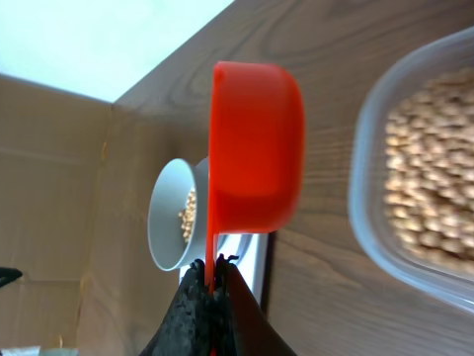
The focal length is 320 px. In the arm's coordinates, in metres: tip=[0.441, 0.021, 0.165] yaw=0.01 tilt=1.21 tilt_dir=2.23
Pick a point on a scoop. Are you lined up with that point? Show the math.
Scoop: pixel (258, 115)
Spot straight below the gripper: (470, 304)
Offset right in the image ~ 0.025 m, after correcting for the viewing angle (in raw pixels, the point is left of the landing spot)
Offset up in the image ~ 0.049 m
Image right, in the arm's axes = (cos(yaw), sin(yaw)) = (cos(0.01), sin(0.01)) = (1.000, 0.010)
Image up, in the arm's axes = (-sin(yaw), cos(yaw)) = (-0.010, 1.000)
Move = offset right * image right + offset up * image up = 0.025 * (1.000, 0.010) + 0.049 * (-0.010, 1.000) = (0.025, 0.049) m
Goal = tip + move = (0.441, 0.021) + (0.025, 0.049) = (0.466, 0.070) m
Distance to move = sqrt(0.025**2 + 0.049**2) = 0.055 m
Lined up (within 0.02 m)? 0.055 >= 0.02, so no
